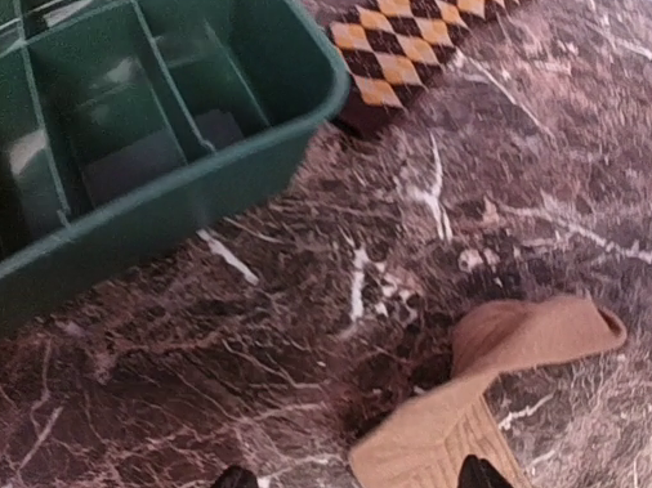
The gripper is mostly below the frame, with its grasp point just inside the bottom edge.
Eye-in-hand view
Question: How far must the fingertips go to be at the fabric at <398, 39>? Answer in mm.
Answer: 282

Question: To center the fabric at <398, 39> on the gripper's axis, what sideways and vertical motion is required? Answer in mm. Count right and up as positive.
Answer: (33, 104)

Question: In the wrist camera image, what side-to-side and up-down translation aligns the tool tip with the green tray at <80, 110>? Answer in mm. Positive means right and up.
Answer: (-161, 71)

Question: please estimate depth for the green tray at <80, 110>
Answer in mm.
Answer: 221

